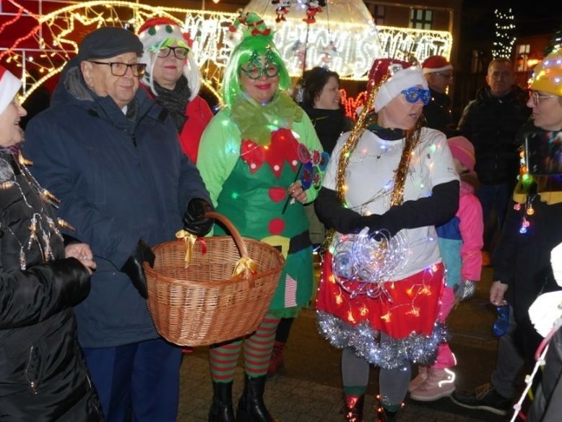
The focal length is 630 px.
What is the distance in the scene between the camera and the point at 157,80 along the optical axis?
374 centimetres

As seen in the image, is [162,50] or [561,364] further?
[162,50]

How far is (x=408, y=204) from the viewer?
3.15m

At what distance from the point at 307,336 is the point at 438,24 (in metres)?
27.1

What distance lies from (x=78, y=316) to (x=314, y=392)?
2117 millimetres

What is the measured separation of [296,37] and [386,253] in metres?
4.08

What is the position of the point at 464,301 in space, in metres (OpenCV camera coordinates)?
(1.85, 0.92, 6.57)

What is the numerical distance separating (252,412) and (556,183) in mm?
2091

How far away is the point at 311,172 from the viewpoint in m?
3.75

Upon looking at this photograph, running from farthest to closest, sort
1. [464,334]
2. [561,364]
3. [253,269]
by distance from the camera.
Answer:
1. [464,334]
2. [253,269]
3. [561,364]

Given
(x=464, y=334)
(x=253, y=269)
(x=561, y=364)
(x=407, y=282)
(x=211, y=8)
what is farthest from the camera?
(x=211, y=8)

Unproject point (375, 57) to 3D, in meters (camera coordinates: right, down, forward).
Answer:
(1.04, -1.71, 7.23)

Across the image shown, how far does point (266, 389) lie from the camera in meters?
4.33

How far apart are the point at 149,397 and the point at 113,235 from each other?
93 cm

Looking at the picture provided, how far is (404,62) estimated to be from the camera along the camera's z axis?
333 cm

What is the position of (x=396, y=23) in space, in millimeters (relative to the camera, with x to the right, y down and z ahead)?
(5019, -8215, 28646)

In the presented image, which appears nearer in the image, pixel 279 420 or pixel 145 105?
pixel 145 105

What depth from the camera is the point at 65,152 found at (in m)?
2.60

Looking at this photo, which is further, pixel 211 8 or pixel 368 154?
pixel 211 8

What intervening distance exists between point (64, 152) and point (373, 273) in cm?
159

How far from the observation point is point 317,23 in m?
6.68

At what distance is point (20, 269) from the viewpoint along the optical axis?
201 cm

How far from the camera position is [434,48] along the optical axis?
10.8m
